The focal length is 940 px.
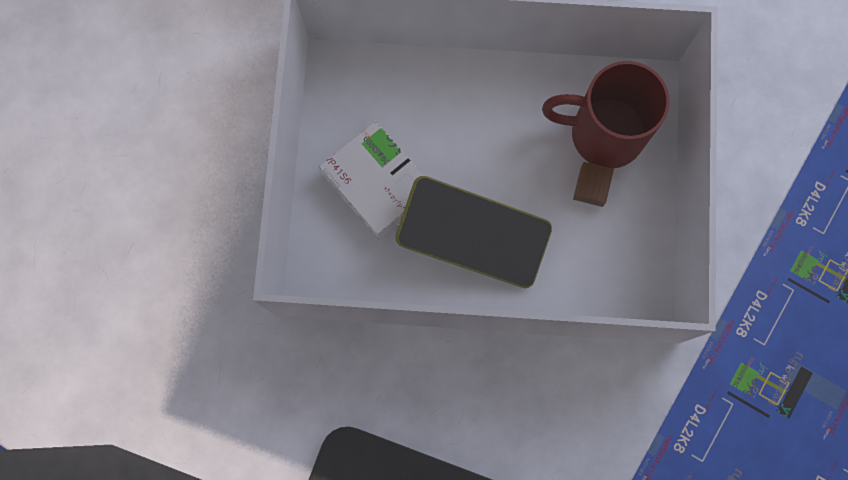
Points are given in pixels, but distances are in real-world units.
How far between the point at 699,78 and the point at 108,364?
2.091 feet

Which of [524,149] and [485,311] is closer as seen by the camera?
[485,311]

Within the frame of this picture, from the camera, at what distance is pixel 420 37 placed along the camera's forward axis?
963 mm

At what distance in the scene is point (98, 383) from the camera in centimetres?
92.0

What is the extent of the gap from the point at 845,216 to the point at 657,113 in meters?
1.015

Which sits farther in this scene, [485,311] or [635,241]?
[635,241]

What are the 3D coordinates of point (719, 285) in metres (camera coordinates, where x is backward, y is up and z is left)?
(-0.933, -0.045, -0.295)

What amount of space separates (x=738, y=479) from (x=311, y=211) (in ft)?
3.504

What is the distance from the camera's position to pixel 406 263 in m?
0.937

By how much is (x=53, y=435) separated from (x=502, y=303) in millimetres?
457

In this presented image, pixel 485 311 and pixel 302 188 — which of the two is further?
pixel 302 188

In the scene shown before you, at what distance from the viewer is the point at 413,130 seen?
3.165 ft

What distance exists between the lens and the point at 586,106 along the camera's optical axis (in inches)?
34.29

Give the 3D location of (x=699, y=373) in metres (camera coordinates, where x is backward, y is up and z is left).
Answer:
(-1.687, -0.241, -0.497)

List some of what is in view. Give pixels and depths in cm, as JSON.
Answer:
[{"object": "block", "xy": [593, 184], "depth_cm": 93.1}, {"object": "box", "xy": [372, 178], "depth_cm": 92.6}]

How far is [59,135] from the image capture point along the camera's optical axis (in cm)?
97.1

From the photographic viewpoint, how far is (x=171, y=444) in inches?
35.73

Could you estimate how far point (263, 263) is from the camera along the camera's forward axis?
0.820m
